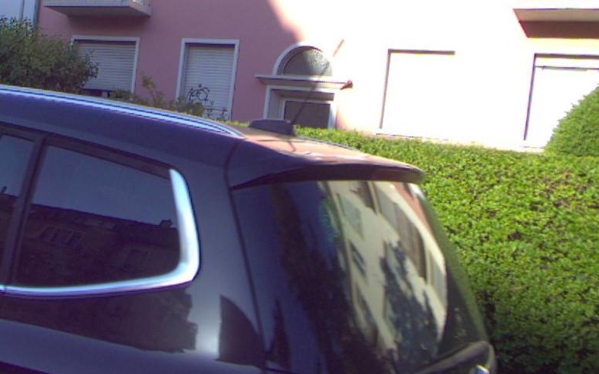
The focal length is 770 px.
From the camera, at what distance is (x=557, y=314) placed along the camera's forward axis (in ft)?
18.2

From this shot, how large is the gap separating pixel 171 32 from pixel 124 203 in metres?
14.4

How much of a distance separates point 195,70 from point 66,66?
106 inches

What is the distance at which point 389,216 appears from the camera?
6.42 ft

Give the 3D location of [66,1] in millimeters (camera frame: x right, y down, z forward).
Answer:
(-5260, -4055, 16633)

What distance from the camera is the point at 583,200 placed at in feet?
18.1

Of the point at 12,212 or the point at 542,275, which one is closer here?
the point at 12,212

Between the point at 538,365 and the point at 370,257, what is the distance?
170 inches

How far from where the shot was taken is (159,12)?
15.8 metres

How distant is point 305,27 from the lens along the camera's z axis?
1462 cm

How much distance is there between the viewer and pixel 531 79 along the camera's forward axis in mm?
13265

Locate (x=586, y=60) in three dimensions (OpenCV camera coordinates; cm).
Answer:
(439, -192, 1313)

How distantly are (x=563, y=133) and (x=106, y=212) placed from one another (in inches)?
398

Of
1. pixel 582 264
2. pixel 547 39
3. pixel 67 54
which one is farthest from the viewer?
pixel 67 54

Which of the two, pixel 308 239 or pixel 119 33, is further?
pixel 119 33

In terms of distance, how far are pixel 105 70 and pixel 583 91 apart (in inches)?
366

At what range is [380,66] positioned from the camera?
14.1 m

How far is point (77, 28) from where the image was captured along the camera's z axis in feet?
54.4

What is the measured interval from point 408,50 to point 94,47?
22.7 ft

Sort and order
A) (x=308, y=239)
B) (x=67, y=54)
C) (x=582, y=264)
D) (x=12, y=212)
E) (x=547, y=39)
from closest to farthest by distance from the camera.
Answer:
(x=308, y=239)
(x=12, y=212)
(x=582, y=264)
(x=547, y=39)
(x=67, y=54)

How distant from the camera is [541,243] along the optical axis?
554cm

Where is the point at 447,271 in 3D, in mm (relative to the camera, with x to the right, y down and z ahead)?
(357, 206, 2047)

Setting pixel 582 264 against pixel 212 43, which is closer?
pixel 582 264
